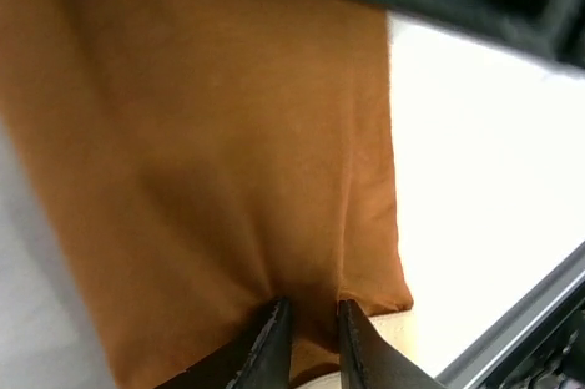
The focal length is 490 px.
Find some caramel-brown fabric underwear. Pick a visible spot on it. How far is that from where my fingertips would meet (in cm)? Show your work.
Where the fingertips would meet: pixel (315, 308), depth ≈ 14.9 cm
Caramel-brown fabric underwear: pixel (221, 134), depth ≈ 10.9 cm
Ahead = object depth - fingertip depth = 10.9 - 14.9 = -4.0 cm
Right of the fingertips ≈ -2.0 cm
Down from the fingertips ≈ -4.3 cm
Total distance = √(ahead² + right² + down²) = √((-4.0)² + (-2.0)² + (-4.3)²) = 6.2 cm
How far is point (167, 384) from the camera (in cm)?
8.4
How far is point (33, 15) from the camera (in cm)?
8.2
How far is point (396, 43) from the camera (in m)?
0.144
